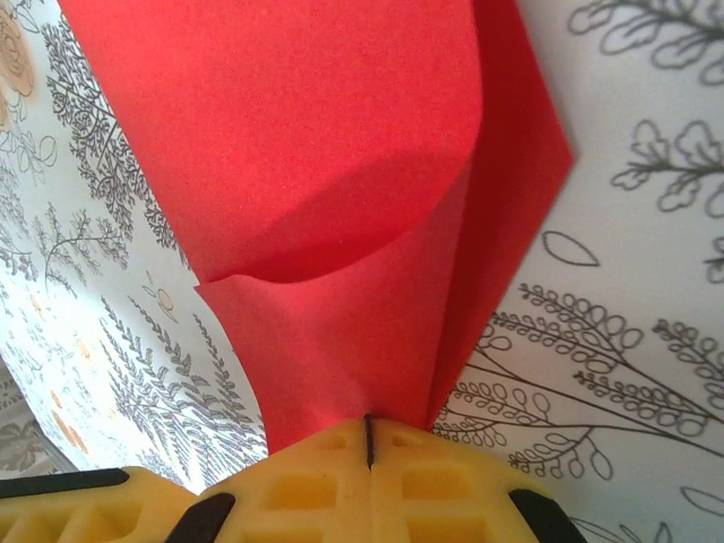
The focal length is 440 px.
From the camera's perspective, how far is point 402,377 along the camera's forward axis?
7.9cm

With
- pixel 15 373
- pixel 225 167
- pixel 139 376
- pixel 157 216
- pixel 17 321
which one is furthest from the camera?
pixel 15 373

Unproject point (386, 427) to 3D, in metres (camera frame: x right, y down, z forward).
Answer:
(0.004, 0.030, 0.084)

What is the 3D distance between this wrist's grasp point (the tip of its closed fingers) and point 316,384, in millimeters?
17

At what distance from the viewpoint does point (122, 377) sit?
201mm

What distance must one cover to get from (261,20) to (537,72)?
0.144ft

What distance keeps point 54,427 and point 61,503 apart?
41.8cm

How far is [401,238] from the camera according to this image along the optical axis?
6.6cm

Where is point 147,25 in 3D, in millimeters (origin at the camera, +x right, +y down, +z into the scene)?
(-43, -48, 85)

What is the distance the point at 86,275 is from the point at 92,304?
0.057 feet

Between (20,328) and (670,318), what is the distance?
0.398 meters

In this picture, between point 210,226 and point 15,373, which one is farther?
point 15,373

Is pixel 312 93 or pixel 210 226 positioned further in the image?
pixel 210 226

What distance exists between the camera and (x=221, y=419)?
0.477 feet

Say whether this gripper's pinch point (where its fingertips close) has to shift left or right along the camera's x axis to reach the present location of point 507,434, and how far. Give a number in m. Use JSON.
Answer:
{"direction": "right", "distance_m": 0.022}

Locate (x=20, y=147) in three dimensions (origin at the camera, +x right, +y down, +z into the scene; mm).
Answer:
(-129, -46, 164)

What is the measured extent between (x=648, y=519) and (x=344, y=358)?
0.174 feet

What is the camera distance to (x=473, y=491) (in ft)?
0.215

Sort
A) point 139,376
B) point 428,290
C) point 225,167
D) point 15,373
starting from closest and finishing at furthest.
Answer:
point 428,290, point 225,167, point 139,376, point 15,373

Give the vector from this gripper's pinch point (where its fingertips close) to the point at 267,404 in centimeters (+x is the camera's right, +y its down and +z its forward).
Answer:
(-2.7, 0.0, 2.4)

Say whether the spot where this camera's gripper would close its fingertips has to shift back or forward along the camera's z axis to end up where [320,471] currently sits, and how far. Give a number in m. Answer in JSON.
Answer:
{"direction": "back", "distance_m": 0.024}

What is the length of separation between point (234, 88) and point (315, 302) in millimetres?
41

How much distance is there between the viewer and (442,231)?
6.2 cm

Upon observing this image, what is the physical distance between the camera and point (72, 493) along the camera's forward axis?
3.71 inches

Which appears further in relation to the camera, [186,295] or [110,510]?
[186,295]

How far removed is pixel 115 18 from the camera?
0.091 metres

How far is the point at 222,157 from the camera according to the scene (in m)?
0.088
